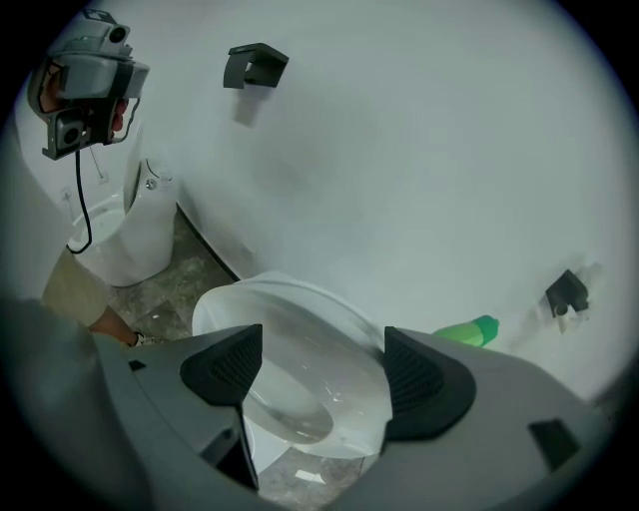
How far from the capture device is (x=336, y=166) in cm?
34.0

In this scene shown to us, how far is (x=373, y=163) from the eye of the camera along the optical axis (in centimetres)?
29.9

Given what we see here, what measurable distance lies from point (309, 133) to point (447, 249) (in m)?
0.449

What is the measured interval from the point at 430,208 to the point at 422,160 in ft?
0.342

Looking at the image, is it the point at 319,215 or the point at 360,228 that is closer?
the point at 360,228

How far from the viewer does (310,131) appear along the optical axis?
327 millimetres

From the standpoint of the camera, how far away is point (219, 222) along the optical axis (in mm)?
705

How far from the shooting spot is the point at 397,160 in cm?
27.3

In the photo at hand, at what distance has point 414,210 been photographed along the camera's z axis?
301 millimetres

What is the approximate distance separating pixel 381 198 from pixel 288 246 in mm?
347

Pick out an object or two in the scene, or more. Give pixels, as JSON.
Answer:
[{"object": "seat", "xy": [300, 348]}]

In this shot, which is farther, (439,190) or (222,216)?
(222,216)

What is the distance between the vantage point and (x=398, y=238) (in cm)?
34.5

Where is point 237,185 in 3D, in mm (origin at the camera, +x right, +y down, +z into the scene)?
(-338, -274, 527)

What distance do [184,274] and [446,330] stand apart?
1186 mm

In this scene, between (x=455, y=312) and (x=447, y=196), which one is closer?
(x=447, y=196)

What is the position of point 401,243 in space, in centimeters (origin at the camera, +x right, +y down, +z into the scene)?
(19.8, -2.6, 34.7)

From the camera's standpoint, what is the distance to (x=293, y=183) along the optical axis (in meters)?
0.415
